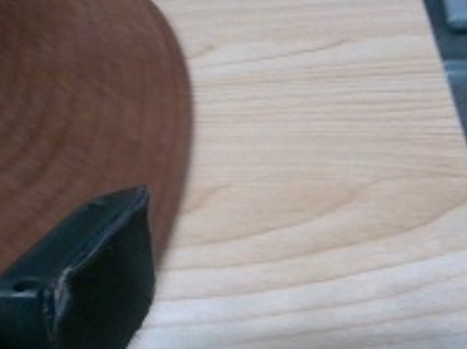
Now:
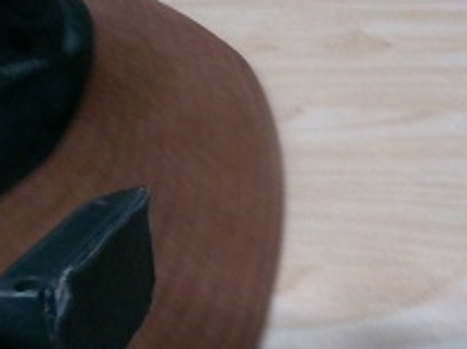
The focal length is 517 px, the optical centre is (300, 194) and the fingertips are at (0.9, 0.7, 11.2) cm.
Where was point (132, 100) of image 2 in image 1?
[17, 28]
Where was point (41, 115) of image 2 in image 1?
out of view
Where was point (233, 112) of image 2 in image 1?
[138, 48]
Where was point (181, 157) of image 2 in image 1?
[77, 89]
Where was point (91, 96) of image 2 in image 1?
out of view
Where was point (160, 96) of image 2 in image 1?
[53, 29]
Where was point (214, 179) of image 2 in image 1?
[115, 108]
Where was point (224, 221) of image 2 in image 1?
[125, 148]
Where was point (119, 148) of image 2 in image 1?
[0, 72]
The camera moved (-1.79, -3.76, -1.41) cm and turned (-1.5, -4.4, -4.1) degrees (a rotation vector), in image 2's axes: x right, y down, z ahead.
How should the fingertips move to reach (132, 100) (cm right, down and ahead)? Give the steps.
Same point in image 1: (17, 28)
Lens distortion: small
Without the rotation = (17, 28) rotated by (1.5, 4.4, 4.1) degrees = (77, 1)
Parallax in y = 1 − 100 = -99 px
Pixels from centre = 1 − 194 = -193 px
Depth = (focal length × move down − pixels from centre × move ahead) ÷ parallax = (517 × (-3.76) − (-193) × (-1.41)) ÷ (-99) = (-1943.92 − 272.13) ÷ (-99) = -2216.05 ÷ (-99) = 22.4 cm
Right of the camera = (x − centre x) × depth ÷ focal length = (132 − 300) × 22.4 ÷ 517 = -7.3 cm
Down from the camera = (y − centre y) × depth ÷ focal length = (100 − 194) × 22.4 ÷ 517 = -4.1 cm
Offset = (right, down, depth) − fingertips = (-7.3, -4.1, 22.4) − (0.9, 0.7, 11.2) = (-8.2, -4.8, 11.2) cm
Is that point where the fingertips would close? no
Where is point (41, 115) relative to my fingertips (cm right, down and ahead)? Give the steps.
Same point in image 1: out of view, so can't triangulate
Depth by eye ≈ 17.8 cm
Right of the camera = (x − centre x) × depth ÷ focal length = (41 − 300) × 17.8 ÷ 517 = -8.9 cm
Down from the camera = (y − centre y) × depth ÷ focal length = (115 − 194) × 17.8 ÷ 517 = -2.7 cm
Offset = (right, down, depth) − fingertips = (-8.9, -2.7, 17.8) − (0.9, 0.7, 11.2) = (-9.8, -3.4, 6.6) cm
Is that point where the fingertips would close? no
